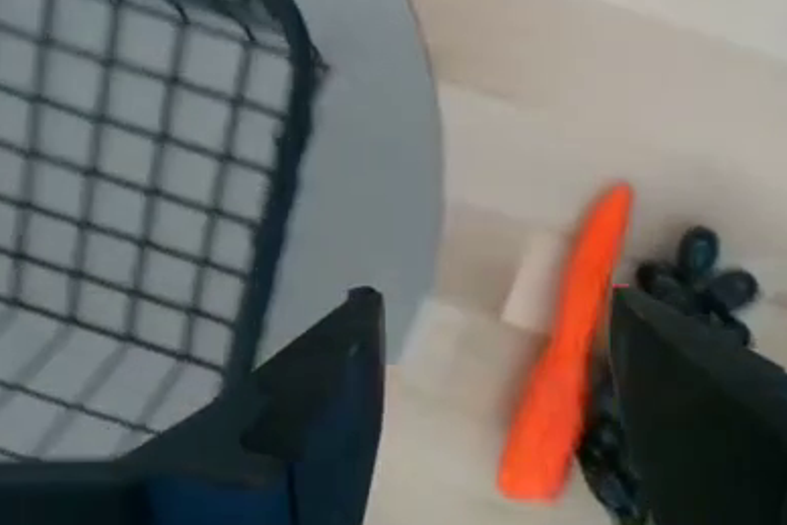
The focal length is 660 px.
> To center the orange carrot near x=566, y=376 on the gripper's axis, what sideways and vertical motion is required?
A: left 44 mm, down 105 mm
B: right 44 mm, down 105 mm
C: right 44 mm, up 105 mm
D: left 44 mm, up 105 mm
B: right 44 mm, down 105 mm
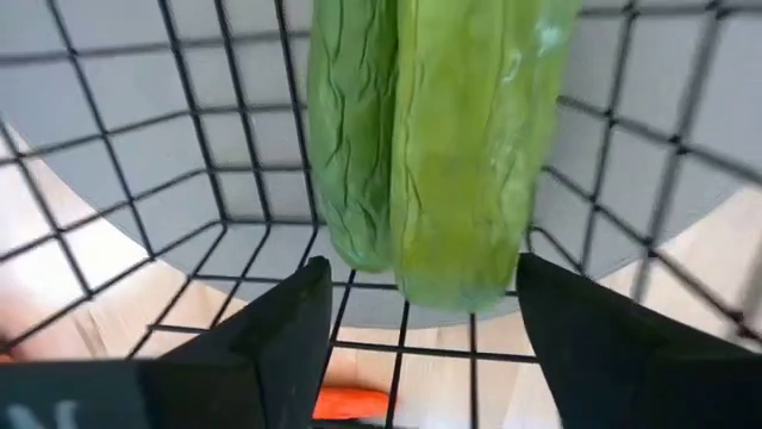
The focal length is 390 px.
> To center the cucumbers near x=453, y=142 on the gripper's axis, what sideways and vertical motion is required?
A: right 6 mm, down 40 mm
B: right 6 mm, up 40 mm
B: right 6 mm, up 40 mm
